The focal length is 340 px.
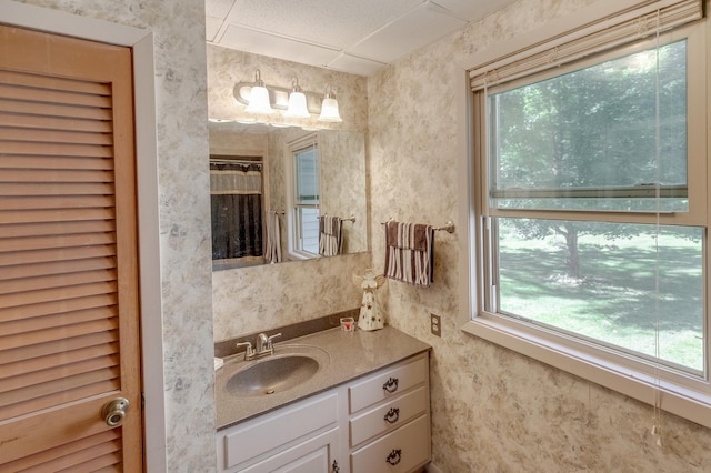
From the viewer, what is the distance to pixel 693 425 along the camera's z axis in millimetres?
1005

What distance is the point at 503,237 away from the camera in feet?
5.35

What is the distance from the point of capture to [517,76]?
145cm

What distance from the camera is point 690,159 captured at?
1023mm

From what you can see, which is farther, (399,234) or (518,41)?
(399,234)

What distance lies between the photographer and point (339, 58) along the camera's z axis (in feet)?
6.31

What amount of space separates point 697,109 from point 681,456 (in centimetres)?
105

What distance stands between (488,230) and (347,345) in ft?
3.21

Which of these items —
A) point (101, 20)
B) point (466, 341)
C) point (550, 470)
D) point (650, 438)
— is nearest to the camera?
point (101, 20)

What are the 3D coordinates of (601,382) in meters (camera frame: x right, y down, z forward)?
(0.87, 0.51, 1.19)

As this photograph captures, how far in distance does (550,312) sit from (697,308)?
1.54 feet

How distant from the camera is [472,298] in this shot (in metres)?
1.67

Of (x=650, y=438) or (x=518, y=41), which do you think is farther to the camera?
(x=518, y=41)

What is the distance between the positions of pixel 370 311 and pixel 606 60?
163cm

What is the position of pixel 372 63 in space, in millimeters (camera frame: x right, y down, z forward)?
(103, -1035, 2027)

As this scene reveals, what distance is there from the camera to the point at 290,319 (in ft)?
6.51

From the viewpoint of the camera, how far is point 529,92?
1.46 metres

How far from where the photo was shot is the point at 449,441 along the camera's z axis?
5.97ft

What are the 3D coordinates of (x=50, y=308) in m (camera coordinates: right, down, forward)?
(-0.80, 0.19, 0.89)

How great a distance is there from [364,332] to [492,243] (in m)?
0.94

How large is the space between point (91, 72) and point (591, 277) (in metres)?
1.79

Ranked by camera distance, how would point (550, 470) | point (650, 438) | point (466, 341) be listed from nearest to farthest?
point (650, 438), point (550, 470), point (466, 341)

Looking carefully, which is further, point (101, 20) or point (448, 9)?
point (448, 9)
